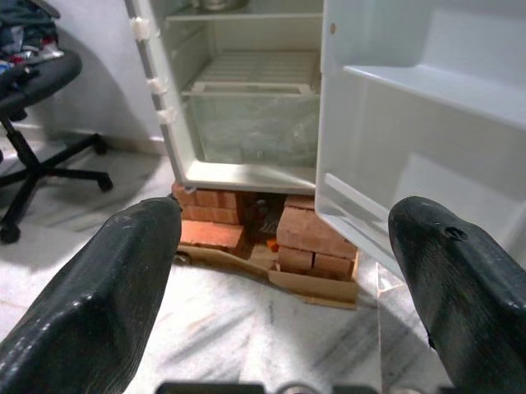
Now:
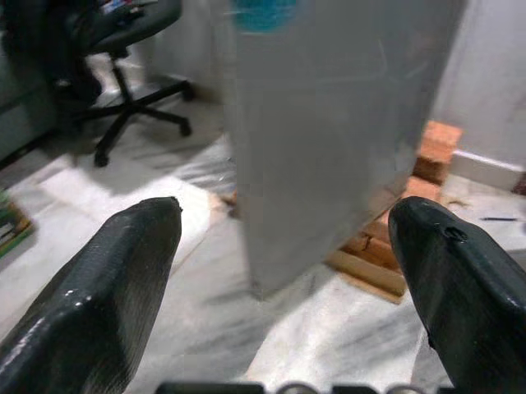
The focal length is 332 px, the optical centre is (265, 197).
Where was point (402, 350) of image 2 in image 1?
[367, 353]
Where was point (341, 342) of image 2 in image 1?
[313, 362]
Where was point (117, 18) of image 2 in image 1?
[8, 80]
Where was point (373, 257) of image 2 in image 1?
[321, 271]
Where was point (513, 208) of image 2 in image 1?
hidden
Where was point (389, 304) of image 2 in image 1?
[345, 313]
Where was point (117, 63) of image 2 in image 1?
[14, 126]
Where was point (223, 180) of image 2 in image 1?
hidden
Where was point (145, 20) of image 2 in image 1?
[43, 80]
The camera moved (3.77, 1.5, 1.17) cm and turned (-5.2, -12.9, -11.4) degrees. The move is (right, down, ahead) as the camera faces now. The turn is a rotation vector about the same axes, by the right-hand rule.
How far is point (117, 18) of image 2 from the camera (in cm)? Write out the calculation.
Same point in image 1: (8, 80)
Lens distortion: small
Corrected for the turn = (8, 80) rotated by (5.2, 12.9, 11.4) degrees = (131, 24)
Disparity in x = 131 − 117 = 14 px
Pixels from centre = 131 − 265 = -134 px
Depth = (focal length × move right − pixels from centre × move ahead) / disparity = (332 × 3.77 − (-134) × 1.17) / 14 = (1251.64 − (-156.78)) / 14 = 1408.42 / 14 = 100.6 cm
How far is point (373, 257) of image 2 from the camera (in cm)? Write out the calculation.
Same point in image 1: (321, 271)
Lens distortion: small
Corrected for the turn = (321, 271) rotated by (5.2, 12.9, 11.4) degrees = (386, 261)
Disparity in x = 386 − 373 = 13 px
Pixels from centre = 386 − 265 = 121 px
Depth = (focal length × move right − pixels from centre × move ahead) / disparity = (332 × 3.77 − 121 × 1.17) / 13 = (1251.64 − 141.57) / 13 = 1110.07 / 13 = 85.4 cm
